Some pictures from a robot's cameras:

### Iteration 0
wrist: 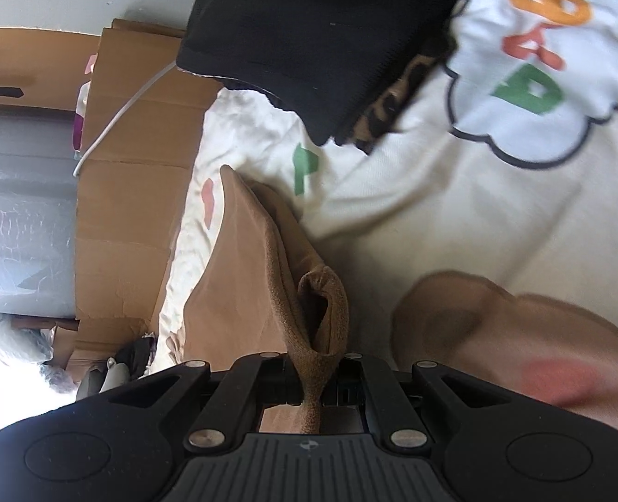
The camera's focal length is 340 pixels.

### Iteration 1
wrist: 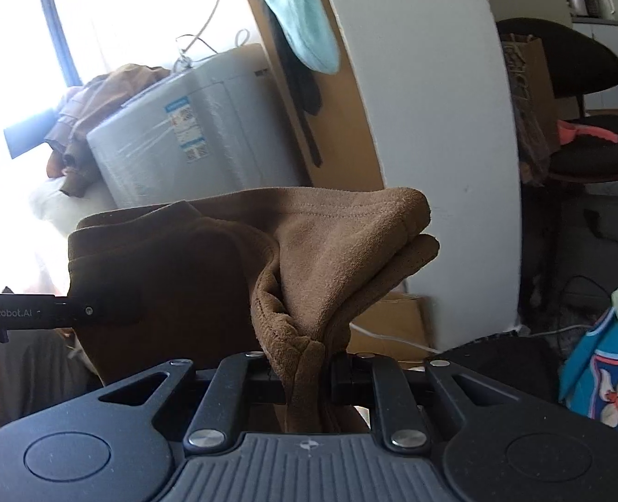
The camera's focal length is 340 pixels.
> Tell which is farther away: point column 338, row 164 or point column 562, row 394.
point column 338, row 164
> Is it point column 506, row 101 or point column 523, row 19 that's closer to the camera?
point column 506, row 101
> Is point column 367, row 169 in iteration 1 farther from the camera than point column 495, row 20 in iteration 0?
Yes
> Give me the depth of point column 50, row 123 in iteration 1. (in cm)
95.5
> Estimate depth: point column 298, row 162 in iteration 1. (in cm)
101.1
